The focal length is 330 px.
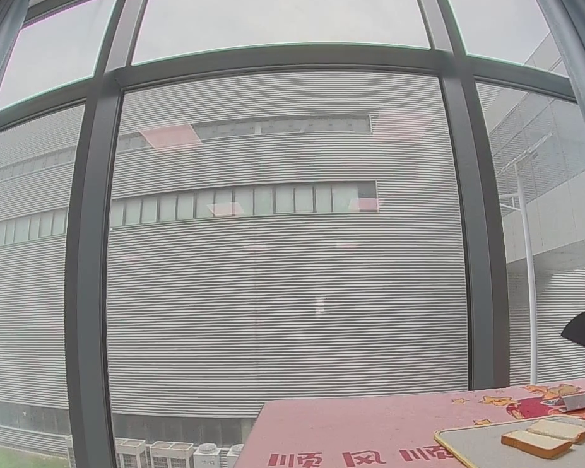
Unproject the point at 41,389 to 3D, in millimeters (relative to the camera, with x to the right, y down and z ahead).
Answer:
(-1075, 590, 1075)

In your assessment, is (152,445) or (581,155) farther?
(581,155)

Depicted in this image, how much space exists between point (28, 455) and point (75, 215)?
1092 mm

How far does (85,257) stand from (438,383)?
1.396 meters

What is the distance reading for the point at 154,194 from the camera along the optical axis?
1.296 metres

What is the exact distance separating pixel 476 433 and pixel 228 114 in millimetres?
1368

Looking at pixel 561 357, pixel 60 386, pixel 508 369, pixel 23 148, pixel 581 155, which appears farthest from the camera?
pixel 23 148

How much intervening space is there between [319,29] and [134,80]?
0.858 meters

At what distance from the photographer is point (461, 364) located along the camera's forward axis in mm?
1067

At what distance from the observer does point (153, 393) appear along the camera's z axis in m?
1.096

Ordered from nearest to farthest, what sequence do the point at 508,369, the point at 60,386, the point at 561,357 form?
the point at 508,369 → the point at 561,357 → the point at 60,386

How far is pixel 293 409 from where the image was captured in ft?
1.897

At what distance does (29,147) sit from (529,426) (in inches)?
80.60

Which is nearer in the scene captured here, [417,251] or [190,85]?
[417,251]

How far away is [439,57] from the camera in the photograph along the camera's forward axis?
136.0cm

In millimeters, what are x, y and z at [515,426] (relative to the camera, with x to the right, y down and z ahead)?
(345, 275, 380)

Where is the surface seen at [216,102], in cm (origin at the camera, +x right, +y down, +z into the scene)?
(-31.5, -56.5, 138.6)

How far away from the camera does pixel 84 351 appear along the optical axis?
1.019 metres

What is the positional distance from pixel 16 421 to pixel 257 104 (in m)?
1.743

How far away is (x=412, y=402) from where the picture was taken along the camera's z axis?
59.1 cm

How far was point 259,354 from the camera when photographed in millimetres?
1116

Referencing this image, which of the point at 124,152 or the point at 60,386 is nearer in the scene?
the point at 60,386

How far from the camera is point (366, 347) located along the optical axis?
1.103m
